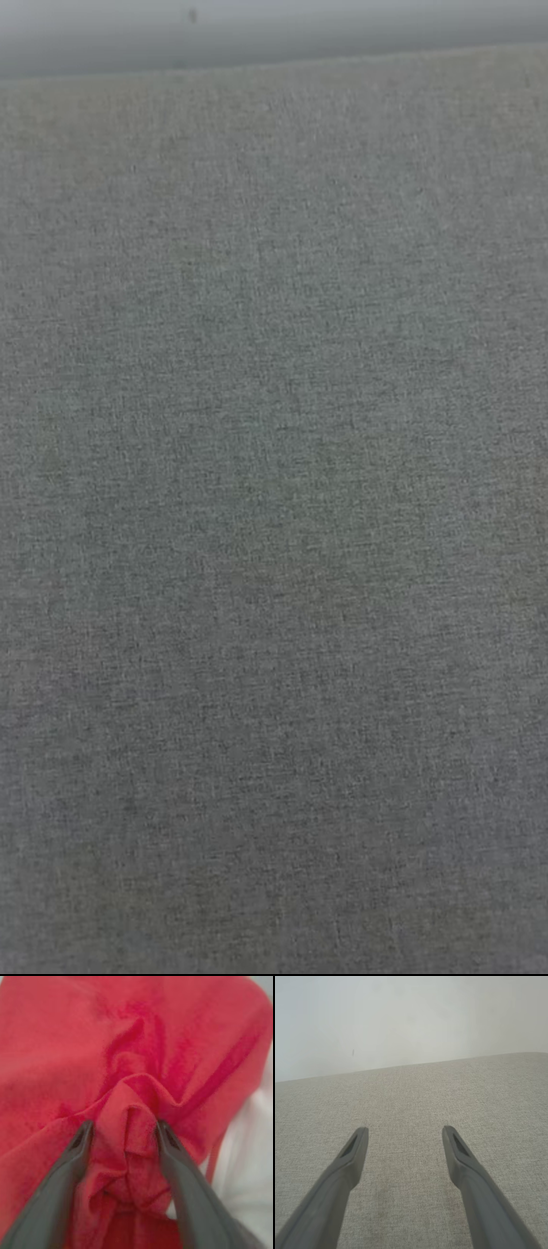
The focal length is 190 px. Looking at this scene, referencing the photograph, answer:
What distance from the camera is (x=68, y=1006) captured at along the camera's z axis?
14.3 centimetres

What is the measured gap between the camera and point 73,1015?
5.62 inches

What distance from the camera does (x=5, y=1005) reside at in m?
0.15

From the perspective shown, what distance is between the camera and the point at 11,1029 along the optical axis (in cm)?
14.3

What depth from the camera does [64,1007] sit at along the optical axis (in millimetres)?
143

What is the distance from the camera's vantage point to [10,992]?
14.8 centimetres

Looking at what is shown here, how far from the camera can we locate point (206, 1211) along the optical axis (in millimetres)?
62
